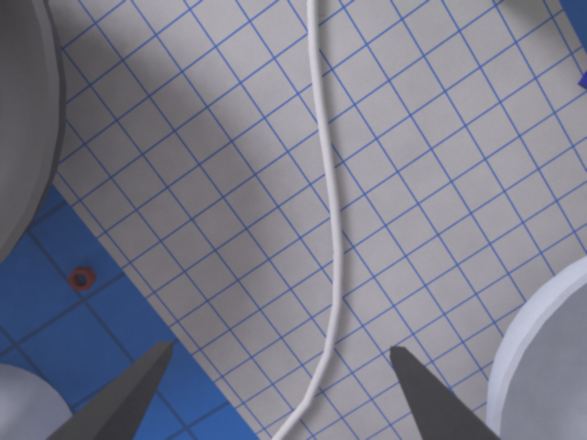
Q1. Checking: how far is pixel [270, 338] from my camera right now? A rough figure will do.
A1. The z-distance from the camera to pixel [270, 338] is 0.19 metres.

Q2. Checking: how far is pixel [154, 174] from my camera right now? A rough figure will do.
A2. The z-distance from the camera to pixel [154, 174] is 0.18 metres.

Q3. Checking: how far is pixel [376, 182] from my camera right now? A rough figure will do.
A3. The z-distance from the camera to pixel [376, 182] is 0.18 metres.

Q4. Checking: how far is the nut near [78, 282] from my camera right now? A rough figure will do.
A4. The z-distance from the camera to the nut near [78, 282] is 0.18 metres.

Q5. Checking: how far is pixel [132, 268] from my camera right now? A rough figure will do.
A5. The z-distance from the camera to pixel [132, 268] is 0.19 metres.

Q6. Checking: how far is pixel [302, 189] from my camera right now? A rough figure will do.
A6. The z-distance from the camera to pixel [302, 189] is 0.18 metres.

